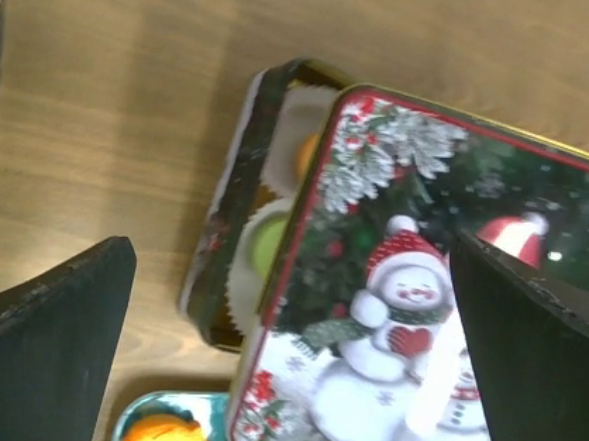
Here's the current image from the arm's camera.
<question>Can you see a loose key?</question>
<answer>nope</answer>
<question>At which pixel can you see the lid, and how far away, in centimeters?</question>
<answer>x=407, y=314, 23.0 cm</answer>
